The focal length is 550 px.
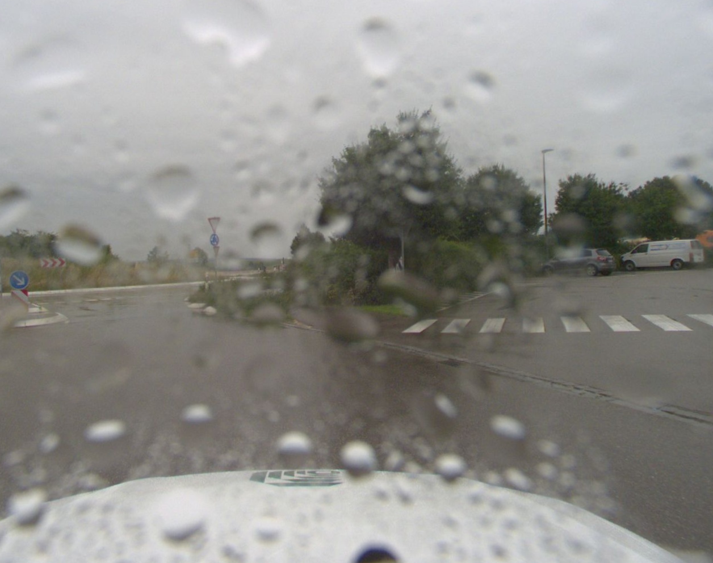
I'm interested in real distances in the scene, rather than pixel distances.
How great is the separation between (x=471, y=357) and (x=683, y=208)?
41255 mm

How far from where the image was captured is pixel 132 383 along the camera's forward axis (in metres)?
7.23

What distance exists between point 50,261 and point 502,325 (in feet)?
100

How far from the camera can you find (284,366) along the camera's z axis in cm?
842

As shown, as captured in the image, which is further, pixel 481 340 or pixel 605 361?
pixel 481 340

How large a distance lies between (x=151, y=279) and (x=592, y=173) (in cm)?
3241

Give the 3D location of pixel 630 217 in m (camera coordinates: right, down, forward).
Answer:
(18.21, -4.38, 39.85)

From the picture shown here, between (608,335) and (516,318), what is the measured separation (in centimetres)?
336

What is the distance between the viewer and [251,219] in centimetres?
2611

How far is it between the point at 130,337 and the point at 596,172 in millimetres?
36995

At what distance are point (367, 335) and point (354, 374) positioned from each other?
4.06m

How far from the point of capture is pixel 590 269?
32.7 meters

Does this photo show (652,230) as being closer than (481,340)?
No

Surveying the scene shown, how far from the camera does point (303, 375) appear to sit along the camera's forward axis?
769 cm

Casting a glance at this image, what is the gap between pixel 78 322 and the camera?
56.3ft

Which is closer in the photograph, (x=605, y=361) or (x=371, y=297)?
(x=605, y=361)

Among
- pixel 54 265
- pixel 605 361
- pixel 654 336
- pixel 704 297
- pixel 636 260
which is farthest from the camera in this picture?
pixel 636 260

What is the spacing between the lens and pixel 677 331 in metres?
10.3

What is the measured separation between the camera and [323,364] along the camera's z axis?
28.1 ft

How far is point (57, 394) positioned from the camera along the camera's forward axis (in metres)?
6.69

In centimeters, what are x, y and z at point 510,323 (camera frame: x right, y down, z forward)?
(327, 88, 1258)

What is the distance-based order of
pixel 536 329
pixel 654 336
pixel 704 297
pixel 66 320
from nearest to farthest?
pixel 654 336 → pixel 536 329 → pixel 704 297 → pixel 66 320

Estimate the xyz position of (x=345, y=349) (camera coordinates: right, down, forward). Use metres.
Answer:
(-0.25, 1.21, 10.04)
